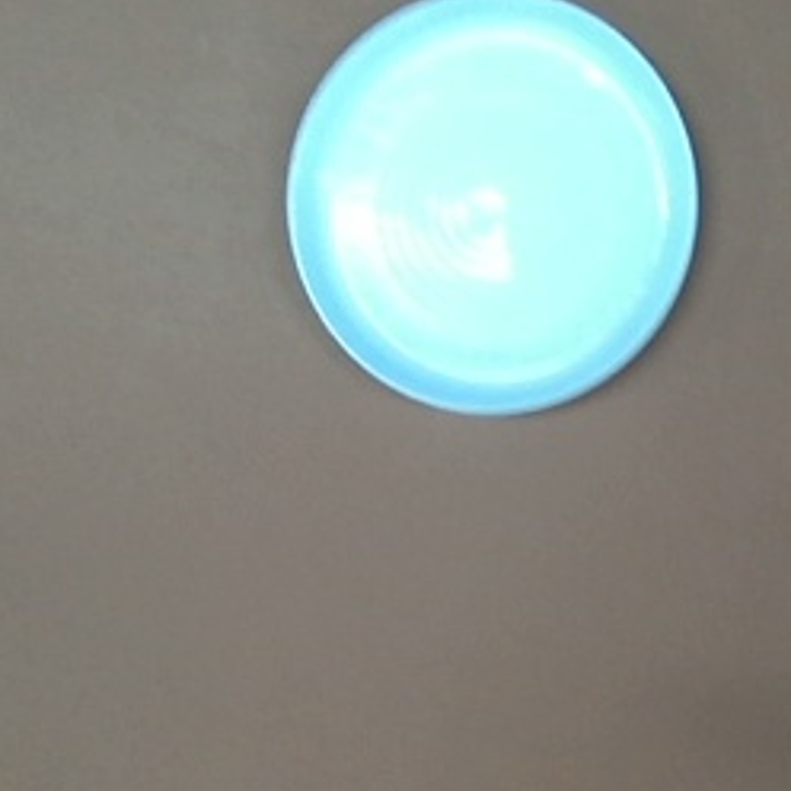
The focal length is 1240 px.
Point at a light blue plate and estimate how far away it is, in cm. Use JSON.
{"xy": [489, 170], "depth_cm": 56.8}
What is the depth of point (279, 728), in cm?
63.1
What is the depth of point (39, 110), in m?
0.590
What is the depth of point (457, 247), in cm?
57.5
